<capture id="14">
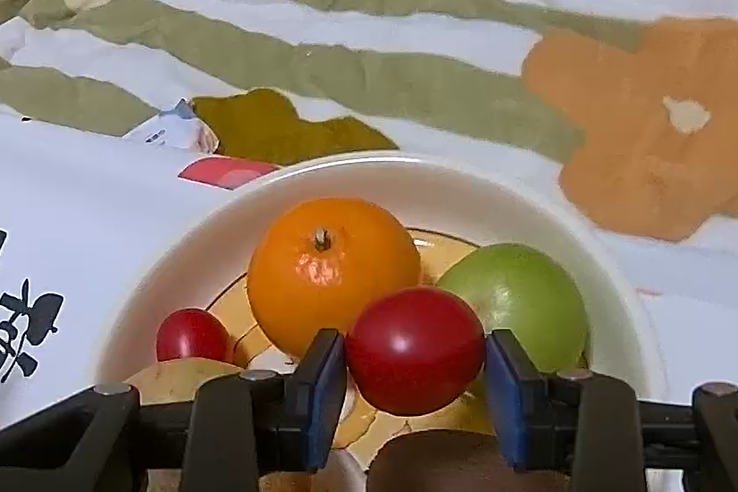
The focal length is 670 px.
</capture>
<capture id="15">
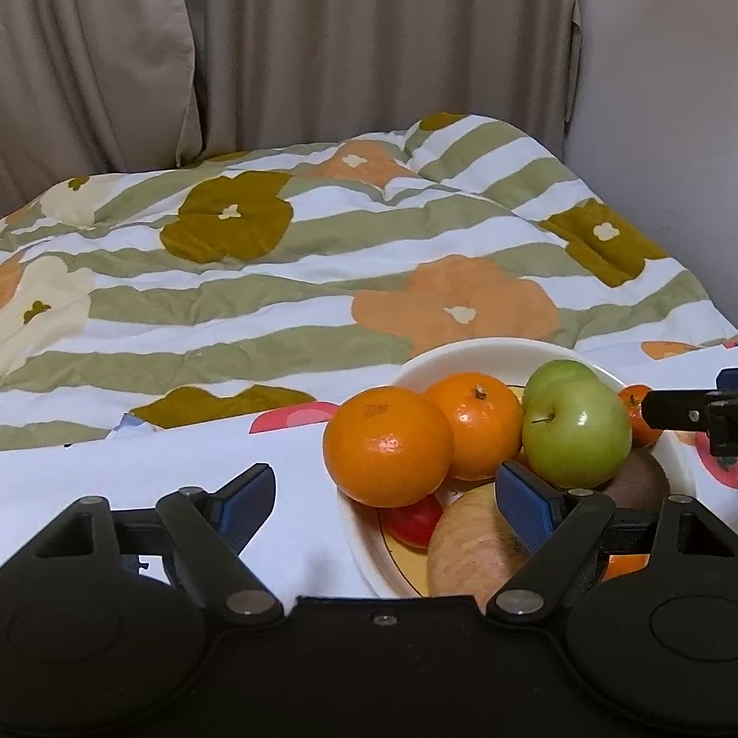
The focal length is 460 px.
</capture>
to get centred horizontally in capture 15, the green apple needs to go left.
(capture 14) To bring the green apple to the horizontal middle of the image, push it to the left.
